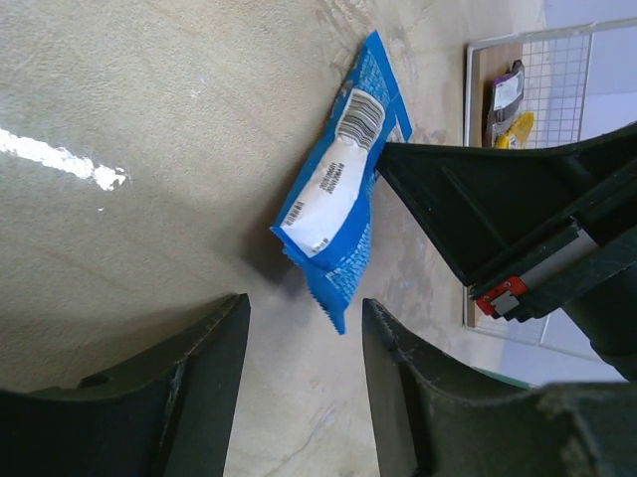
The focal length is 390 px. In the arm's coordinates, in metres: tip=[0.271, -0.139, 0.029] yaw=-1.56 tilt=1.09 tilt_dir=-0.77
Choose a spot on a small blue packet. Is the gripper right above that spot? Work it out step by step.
Small blue packet: pixel (321, 226)
Where the gripper would land: (261, 295)
Gap right in the image ≈ 0.005 m
Gap up in the image ≈ 0.030 m
Image right, in the arm's axes = (cos(yaw), sin(yaw)) = (cos(-1.56), sin(-1.56)) = (0.011, -1.000)
Image up, in the arm's axes = (-sin(yaw), cos(yaw)) = (1.000, 0.011)
Move = gap right × image right + gap up × image up = 0.005 × (0.011, -1.000) + 0.030 × (1.000, 0.011) = (0.030, -0.005) m
Goal = tip + move = (0.271, -0.139) + (0.030, -0.005) = (0.301, -0.144) m
Length of the move = √(0.030² + (-0.005)²) = 0.030 m
Lined up (within 0.02 m)? 0.030 ≥ 0.02, so no
